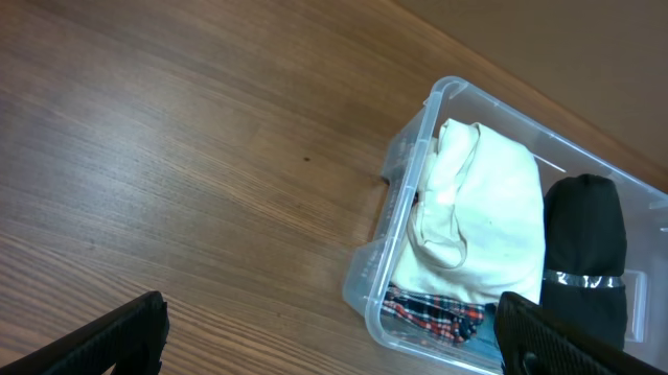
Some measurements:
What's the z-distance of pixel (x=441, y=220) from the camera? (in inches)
It's 13.2 in away.
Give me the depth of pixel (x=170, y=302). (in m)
0.358 m.
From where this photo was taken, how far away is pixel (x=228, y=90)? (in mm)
The camera is 421 mm from pixel (x=228, y=90).
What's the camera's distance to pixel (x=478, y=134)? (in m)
Estimated at 0.372 m.
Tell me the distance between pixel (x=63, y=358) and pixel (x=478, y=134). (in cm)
Close to 38.5 cm.
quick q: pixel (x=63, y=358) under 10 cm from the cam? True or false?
True.
